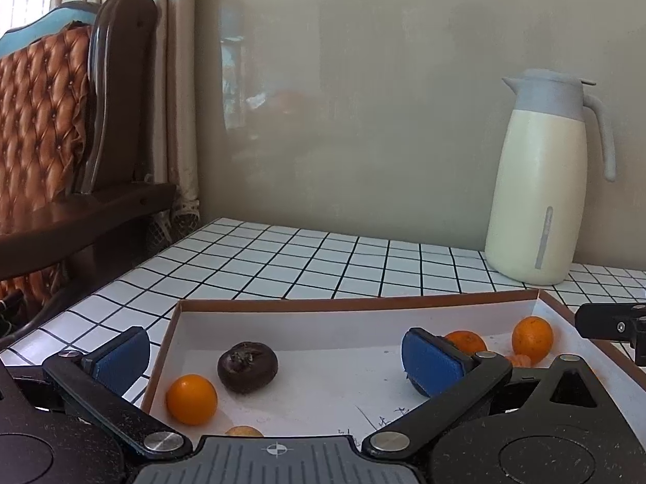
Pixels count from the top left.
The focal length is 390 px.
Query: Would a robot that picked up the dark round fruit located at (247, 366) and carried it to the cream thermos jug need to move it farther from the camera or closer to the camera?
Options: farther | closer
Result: farther
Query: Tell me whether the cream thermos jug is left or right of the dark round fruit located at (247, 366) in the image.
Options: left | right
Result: right
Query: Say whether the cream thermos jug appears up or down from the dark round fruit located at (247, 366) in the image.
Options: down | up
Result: up
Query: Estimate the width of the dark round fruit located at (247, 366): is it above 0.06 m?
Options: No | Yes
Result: No
